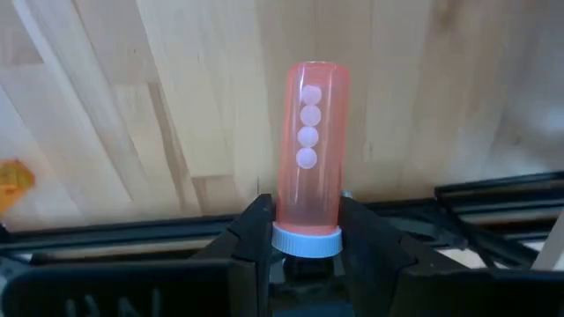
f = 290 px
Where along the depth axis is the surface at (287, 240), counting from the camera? Roughly 9.2cm from the viewpoint.
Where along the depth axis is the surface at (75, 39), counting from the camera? Roughly 23.3cm from the viewpoint.
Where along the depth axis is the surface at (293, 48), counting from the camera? Roughly 24.1cm from the viewpoint.
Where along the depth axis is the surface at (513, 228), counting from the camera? Roughly 31.4cm from the viewpoint.
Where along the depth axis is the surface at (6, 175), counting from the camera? Roughly 28.5cm from the viewpoint.
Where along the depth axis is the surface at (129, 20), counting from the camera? Roughly 22.7cm from the viewpoint.
